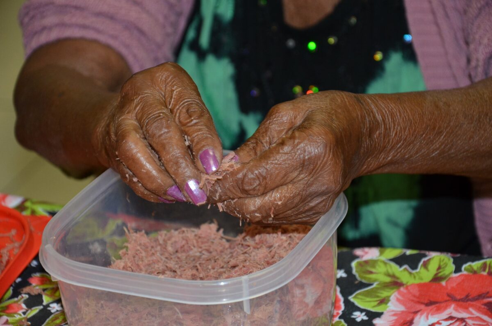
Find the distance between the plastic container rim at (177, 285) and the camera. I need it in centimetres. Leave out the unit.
52.3

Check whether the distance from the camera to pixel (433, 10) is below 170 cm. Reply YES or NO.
YES

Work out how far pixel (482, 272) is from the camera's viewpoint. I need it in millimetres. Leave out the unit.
657

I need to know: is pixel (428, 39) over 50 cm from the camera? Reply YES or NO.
YES

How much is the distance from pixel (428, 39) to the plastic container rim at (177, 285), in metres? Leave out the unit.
0.377

